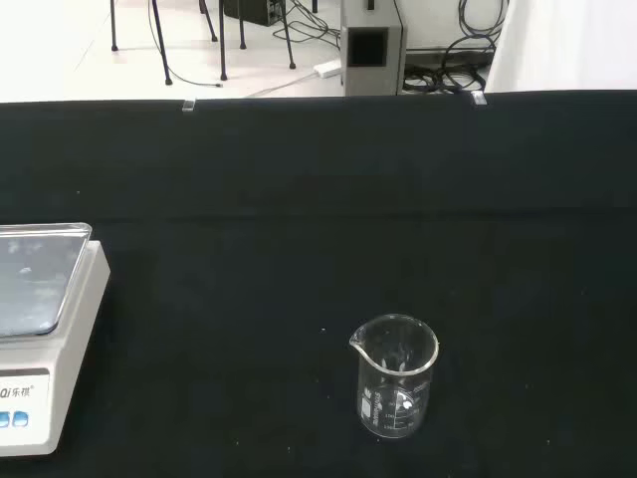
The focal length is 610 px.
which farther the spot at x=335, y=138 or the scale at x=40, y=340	The spot at x=335, y=138.
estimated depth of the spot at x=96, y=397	591 mm.
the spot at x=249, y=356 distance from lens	631 mm.
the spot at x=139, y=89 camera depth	2519 mm.
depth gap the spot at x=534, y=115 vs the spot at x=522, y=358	380 mm.
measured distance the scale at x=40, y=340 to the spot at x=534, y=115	813 mm.
